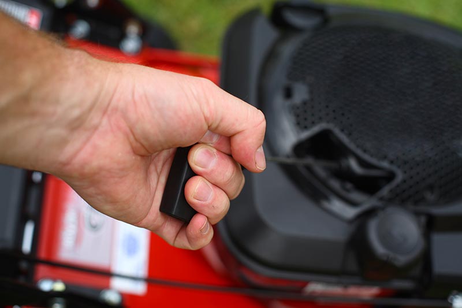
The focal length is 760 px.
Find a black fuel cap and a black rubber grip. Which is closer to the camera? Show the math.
Black fuel cap: at (389, 243), depth ≈ 51.4 cm
Black rubber grip: at (177, 188), depth ≈ 45.9 cm
Comparison: 45.9 < 51.4
Closer to the camera: black rubber grip
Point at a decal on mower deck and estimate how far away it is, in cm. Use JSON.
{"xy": [104, 244], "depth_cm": 60.8}
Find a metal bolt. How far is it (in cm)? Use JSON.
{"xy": [51, 285], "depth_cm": 56.5}
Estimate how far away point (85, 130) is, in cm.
43.9
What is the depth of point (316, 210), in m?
0.54
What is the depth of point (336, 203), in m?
0.54
